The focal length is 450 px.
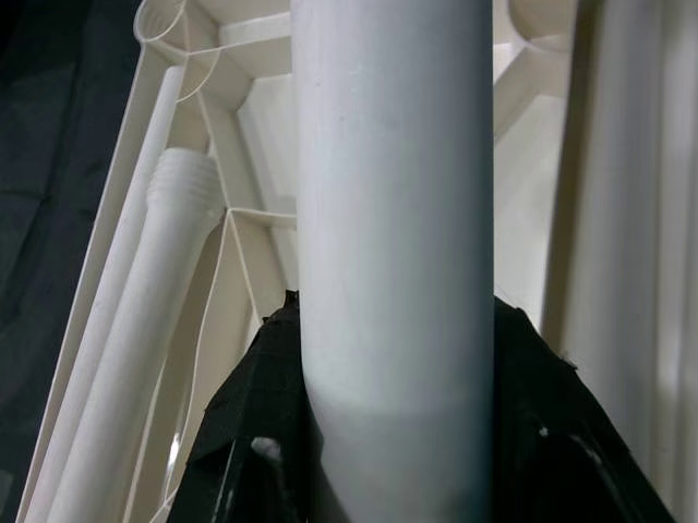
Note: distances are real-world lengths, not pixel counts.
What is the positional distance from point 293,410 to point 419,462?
19 mm

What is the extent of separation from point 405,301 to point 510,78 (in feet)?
0.573

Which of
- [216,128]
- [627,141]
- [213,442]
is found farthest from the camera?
[216,128]

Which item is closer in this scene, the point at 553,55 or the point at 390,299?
the point at 390,299

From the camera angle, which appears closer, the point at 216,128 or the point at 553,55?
the point at 553,55

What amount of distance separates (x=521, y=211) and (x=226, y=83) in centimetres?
21.6

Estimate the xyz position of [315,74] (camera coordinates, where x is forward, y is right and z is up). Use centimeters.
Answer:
(6.6, -0.6, 2.7)

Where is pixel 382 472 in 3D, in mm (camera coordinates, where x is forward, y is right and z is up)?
(61, 4, -30)

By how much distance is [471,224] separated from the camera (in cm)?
6.3

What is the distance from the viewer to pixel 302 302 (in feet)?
0.227

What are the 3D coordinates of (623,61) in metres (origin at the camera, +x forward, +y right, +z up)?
(0.172, 0.104, 0.076)

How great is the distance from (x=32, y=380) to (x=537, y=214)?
0.445 m

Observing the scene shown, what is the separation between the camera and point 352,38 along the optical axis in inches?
2.45

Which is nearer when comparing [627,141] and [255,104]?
[627,141]

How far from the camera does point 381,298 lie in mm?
61

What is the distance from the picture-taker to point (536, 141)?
19.6cm

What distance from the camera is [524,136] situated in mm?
198

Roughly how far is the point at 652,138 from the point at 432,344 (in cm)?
15.0

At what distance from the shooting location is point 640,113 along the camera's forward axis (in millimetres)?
165

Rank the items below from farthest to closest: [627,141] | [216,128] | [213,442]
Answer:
[216,128]
[627,141]
[213,442]

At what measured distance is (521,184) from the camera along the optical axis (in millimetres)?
198

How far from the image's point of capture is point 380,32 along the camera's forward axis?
61mm
